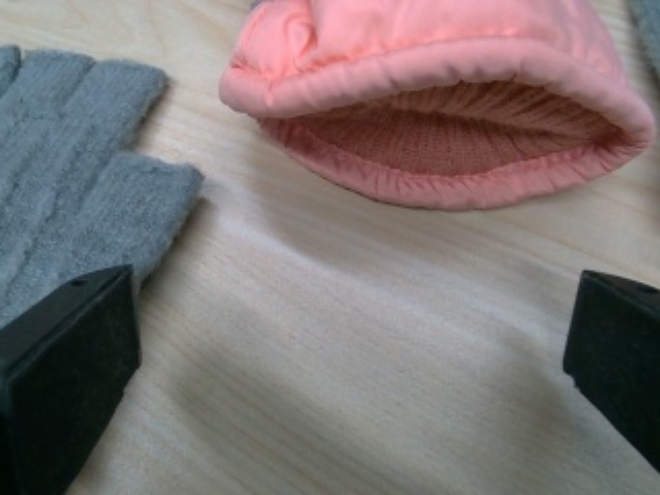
Compared with the spot at pixel column 456, row 419, is the spot at pixel column 118, row 314 closer to the camera? Answer yes or no. -> yes
Work out how far the spot at pixel column 137, row 58 is from the camera's viewpoint. No need to be exact. Write numbers in words. -> six inches
Depth-wise, which is further back, the spot at pixel column 85, row 300 or the spot at pixel column 211, row 273? -> the spot at pixel column 211, row 273
From this vantage point, how far off is the spot at pixel column 182, row 271? No need to be exact. Write numbers in words. -> five inches
Measure how far the spot at pixel column 118, row 314 and the spot at pixel column 456, row 419 are from each other. No need to be exact. Write numbers in words. -> three inches
How far off is the spot at pixel column 23, row 215 from whoever took this picture? No need to be exact. Write numbers in words. -> five inches
